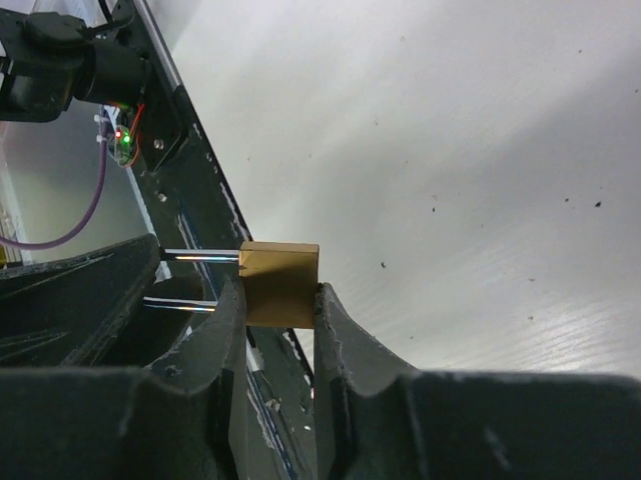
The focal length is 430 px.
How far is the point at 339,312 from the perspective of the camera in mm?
114

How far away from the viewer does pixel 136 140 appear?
0.449 meters

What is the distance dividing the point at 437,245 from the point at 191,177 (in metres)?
0.247

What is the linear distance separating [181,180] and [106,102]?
109mm

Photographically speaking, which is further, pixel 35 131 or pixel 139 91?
pixel 35 131

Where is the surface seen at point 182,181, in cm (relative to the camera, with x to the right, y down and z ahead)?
(-13.6, -5.8, 41.7)

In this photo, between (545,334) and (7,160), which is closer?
(545,334)

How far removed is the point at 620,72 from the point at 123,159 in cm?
43.3

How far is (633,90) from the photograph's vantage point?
0.209 metres

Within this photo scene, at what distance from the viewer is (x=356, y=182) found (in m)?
0.301

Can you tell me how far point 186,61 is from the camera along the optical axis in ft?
1.338

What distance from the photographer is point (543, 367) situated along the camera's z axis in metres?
0.237

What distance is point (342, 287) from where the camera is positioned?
0.312 m

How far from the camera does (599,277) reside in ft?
0.721

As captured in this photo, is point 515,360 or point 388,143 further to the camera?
point 388,143

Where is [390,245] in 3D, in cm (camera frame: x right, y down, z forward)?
(4.5, 0.4, 28.8)

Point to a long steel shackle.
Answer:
(207, 256)

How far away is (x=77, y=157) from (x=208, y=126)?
0.277 m
